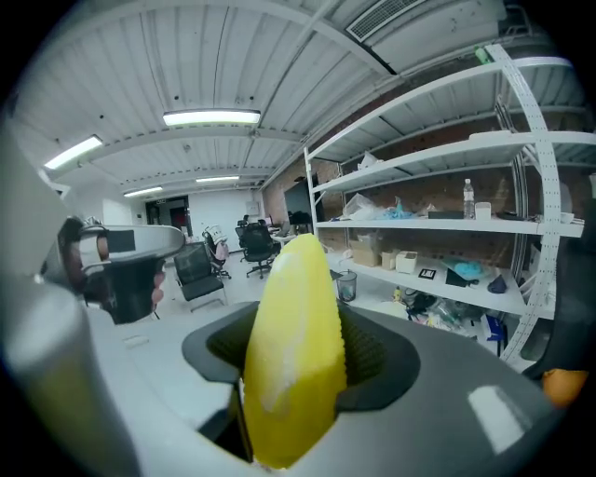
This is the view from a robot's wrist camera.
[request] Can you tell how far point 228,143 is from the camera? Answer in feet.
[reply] 7.7 ft
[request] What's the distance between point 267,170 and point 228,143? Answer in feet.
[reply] 5.7 ft
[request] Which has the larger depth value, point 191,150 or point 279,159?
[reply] point 279,159
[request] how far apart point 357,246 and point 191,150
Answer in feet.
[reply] 11.3 ft
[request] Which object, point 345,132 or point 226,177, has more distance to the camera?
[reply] point 226,177
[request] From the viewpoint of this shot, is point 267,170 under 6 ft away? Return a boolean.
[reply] false
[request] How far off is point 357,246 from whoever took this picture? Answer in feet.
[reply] 4.0 ft
